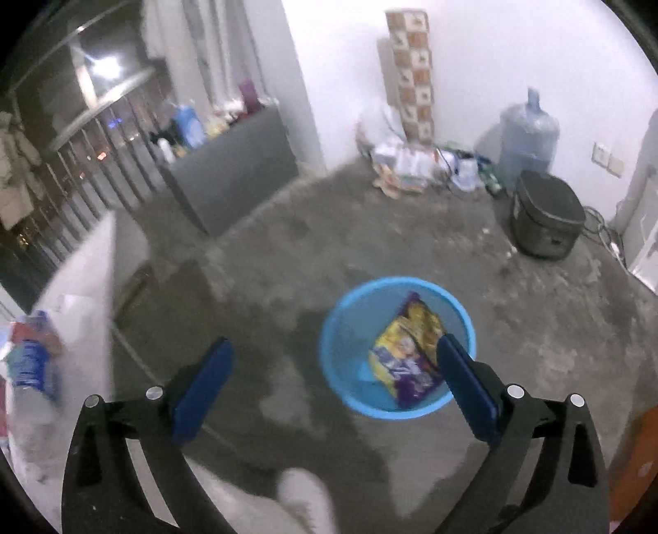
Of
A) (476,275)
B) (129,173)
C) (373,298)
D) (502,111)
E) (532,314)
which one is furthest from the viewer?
(129,173)

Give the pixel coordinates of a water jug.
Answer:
(529,136)

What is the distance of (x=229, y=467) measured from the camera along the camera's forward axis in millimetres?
448

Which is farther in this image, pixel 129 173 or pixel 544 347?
pixel 129 173

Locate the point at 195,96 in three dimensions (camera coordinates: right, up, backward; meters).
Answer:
(-0.686, 0.857, -0.868)

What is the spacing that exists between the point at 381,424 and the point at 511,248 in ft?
2.242

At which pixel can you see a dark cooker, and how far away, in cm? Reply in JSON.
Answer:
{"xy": [547, 214], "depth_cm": 52.3}

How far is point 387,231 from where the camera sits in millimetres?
856

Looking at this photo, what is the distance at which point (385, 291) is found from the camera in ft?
1.539

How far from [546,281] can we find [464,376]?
80.8 cm

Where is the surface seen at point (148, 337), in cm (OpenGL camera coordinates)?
(-71.3, -24.8, -74.6)

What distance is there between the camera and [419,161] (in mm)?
939

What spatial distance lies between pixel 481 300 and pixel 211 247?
103.2 cm

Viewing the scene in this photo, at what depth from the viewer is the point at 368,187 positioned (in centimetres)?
105.5

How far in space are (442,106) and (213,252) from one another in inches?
50.93

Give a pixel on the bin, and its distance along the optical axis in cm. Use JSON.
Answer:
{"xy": [350, 325], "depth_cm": 46.4}

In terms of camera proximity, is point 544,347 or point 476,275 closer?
point 544,347

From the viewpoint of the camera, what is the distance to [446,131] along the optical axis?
1.102 meters

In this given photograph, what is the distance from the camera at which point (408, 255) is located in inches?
30.44

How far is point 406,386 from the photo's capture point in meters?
0.472

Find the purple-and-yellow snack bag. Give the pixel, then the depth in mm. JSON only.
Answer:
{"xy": [405, 349], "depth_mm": 496}
